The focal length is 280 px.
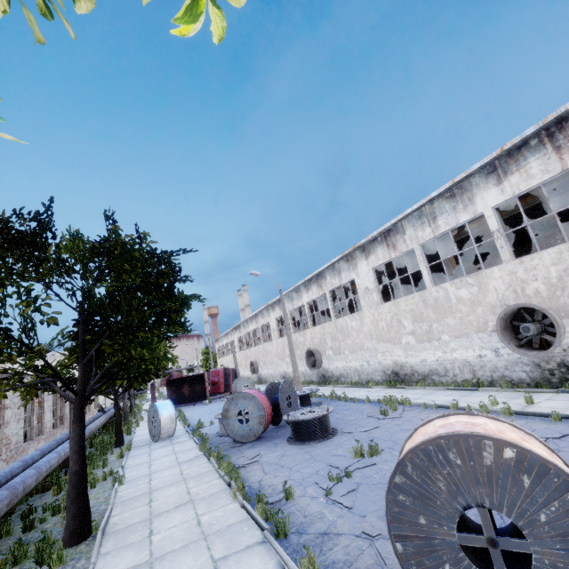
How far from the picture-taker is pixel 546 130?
36.7 ft

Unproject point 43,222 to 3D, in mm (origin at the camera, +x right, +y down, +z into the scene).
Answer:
(-5992, -1534, 7062)

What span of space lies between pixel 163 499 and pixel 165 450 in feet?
20.5

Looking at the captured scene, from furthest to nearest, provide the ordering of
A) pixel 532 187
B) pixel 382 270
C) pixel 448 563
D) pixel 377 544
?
pixel 382 270 > pixel 532 187 > pixel 377 544 > pixel 448 563

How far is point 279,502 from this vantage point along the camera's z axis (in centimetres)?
666

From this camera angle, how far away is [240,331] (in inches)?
1933

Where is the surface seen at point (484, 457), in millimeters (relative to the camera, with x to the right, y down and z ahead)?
(2106, 1816, 2988)

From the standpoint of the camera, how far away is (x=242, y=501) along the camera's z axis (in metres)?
6.76

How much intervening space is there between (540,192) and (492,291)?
549 centimetres

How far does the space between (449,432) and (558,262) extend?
39.7 ft

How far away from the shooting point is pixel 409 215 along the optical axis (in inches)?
671

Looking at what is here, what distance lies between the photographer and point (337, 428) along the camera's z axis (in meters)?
11.5

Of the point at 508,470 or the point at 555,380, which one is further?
the point at 555,380

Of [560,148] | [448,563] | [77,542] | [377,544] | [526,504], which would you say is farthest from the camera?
[560,148]

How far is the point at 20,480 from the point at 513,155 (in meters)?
21.0

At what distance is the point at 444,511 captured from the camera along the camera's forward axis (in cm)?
312

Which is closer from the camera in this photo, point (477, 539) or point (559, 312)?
point (477, 539)

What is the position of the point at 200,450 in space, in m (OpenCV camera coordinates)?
(-3.55, 7.01, 12.03)

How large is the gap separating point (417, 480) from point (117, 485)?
10727 mm

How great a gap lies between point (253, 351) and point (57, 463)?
109 ft

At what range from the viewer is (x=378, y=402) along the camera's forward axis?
14.8m

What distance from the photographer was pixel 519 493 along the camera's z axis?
111 inches

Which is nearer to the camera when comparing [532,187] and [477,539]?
[477,539]
